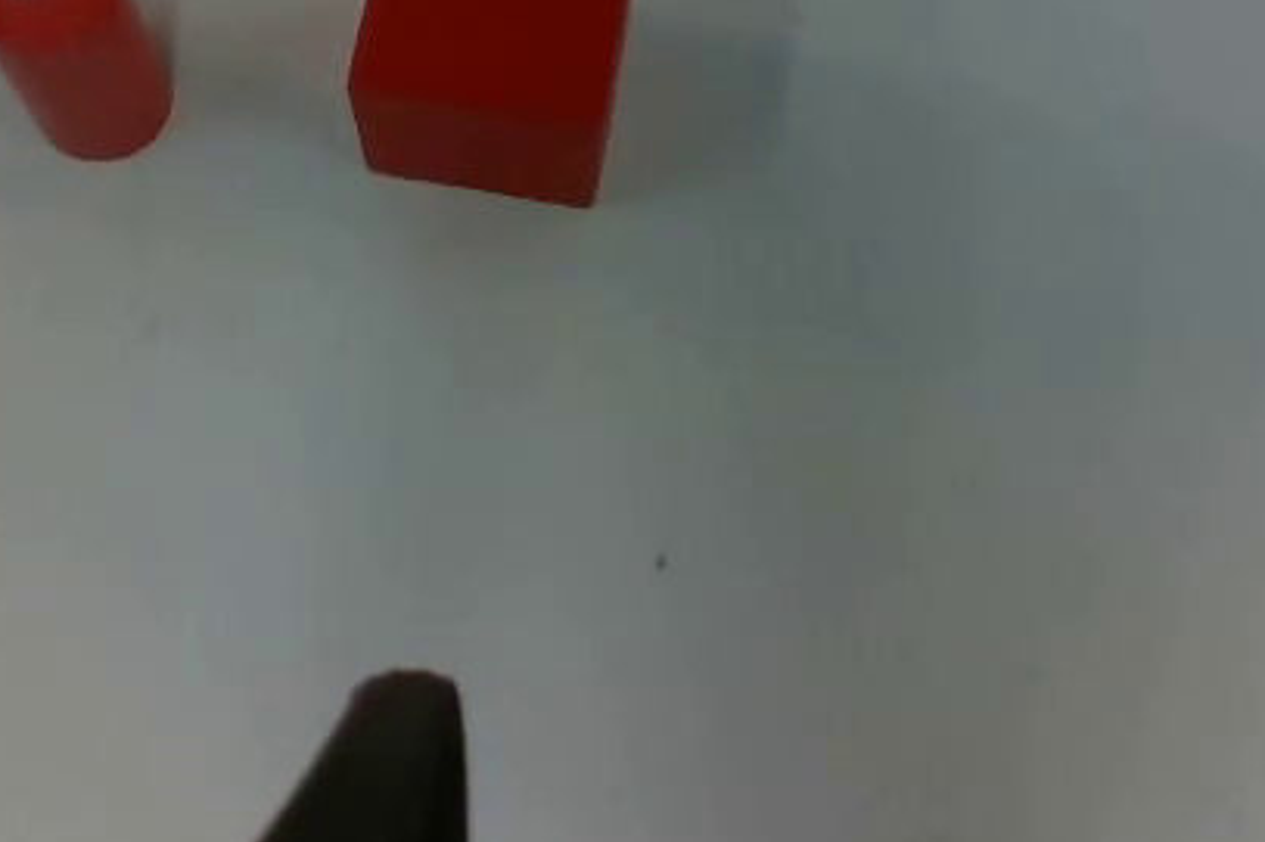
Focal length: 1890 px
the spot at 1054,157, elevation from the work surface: 0.0 cm
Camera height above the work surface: 36.7 cm
